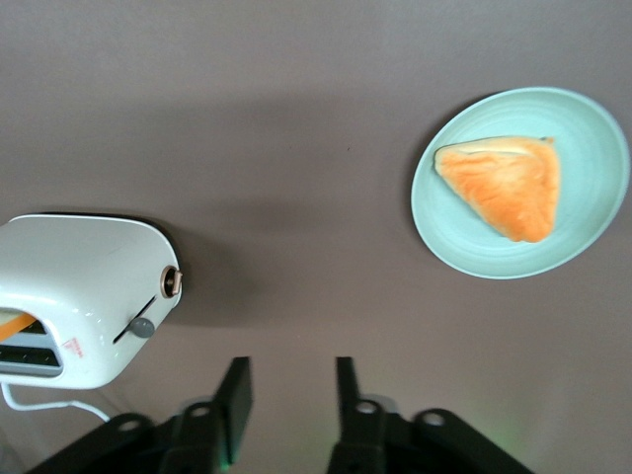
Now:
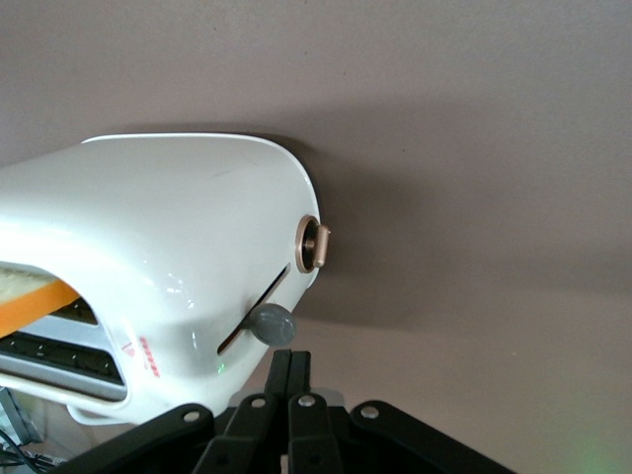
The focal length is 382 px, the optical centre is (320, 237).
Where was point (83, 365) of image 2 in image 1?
[30, 360]
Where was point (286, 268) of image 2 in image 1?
[154, 297]
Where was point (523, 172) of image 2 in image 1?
[283, 240]
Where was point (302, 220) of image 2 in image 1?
[165, 269]
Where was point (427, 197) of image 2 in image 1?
[238, 252]
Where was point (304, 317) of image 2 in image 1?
[177, 324]
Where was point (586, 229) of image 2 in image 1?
[317, 268]
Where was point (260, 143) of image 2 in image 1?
[137, 225]
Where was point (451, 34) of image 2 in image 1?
[237, 174]
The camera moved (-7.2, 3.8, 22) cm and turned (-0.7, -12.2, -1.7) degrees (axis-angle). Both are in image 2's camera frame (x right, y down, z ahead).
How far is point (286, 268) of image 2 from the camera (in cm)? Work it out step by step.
Match in image 1: (154, 297)
Lens distortion: small
With the camera's turn undone = (154, 297) rotated by (0.7, 12.2, 1.7) degrees = (242, 285)
Parallax in x = 242 - 286 = -44 px
Pixels from centre = 242 - 320 = -78 px
Depth = (focal length * move right - pixels from centre * move ahead) / parallax = (382 * (-7.2) - (-78) * 22) / (-44) = (-2750.4 - (-1716)) / (-44) = -1034.4 / (-44) = 23.5 cm
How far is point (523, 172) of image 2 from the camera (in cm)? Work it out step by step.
Match in image 1: (283, 240)
Lens distortion: small
With the camera's turn undone = (283, 240) rotated by (0.7, 12.2, 1.7) degrees = (365, 235)
Parallax in x = 365 - 523 = -158 px
Pixels from centre = 365 - 320 = 45 px
Depth = (focal length * move right - pixels from centre * move ahead) / parallax = (382 * (-7.2) - 45 * 22) / (-158) = (-2750.4 - 990) / (-158) = -3740.4 / (-158) = 23.7 cm
